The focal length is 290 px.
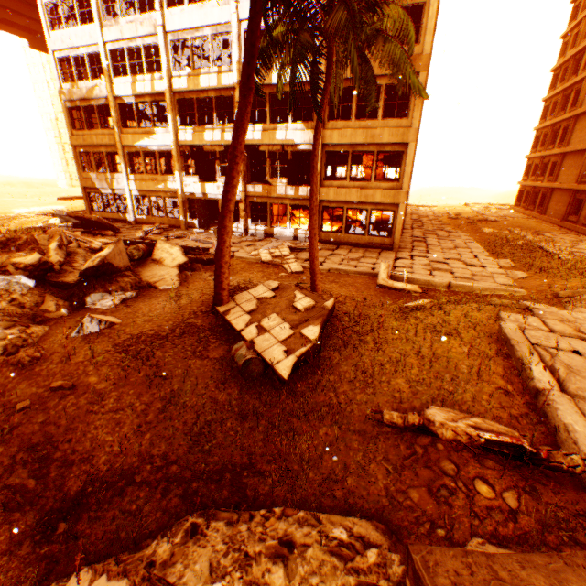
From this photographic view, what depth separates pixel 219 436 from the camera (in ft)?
16.5

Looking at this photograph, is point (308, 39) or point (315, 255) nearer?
point (308, 39)

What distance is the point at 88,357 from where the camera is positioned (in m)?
6.41

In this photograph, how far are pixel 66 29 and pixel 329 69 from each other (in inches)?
932

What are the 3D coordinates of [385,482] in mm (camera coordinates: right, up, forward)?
(1276, -2609, 4023)

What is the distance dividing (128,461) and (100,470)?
37 centimetres

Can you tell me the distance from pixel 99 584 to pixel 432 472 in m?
3.87

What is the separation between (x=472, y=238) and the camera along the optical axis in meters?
21.3

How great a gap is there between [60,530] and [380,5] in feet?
38.0

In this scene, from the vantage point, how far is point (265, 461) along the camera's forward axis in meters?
4.71

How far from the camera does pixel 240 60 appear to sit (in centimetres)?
1648

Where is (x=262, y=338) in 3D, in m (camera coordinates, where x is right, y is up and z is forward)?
(-0.75, -1.11, 7.16)

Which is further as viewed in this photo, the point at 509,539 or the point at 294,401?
the point at 294,401

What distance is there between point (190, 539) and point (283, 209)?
956 inches

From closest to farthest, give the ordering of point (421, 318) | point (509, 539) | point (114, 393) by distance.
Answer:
point (509, 539) < point (114, 393) < point (421, 318)

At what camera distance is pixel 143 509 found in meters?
3.87

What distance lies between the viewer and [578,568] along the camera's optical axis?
2.26 metres

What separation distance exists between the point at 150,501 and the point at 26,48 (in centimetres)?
9530

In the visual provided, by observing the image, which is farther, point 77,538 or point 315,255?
point 315,255

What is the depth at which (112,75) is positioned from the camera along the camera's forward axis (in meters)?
19.8

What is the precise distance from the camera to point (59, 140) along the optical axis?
66.5 m

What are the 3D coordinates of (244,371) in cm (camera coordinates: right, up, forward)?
(-104, -166, 622)

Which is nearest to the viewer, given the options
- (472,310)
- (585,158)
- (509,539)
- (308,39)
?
(509,539)
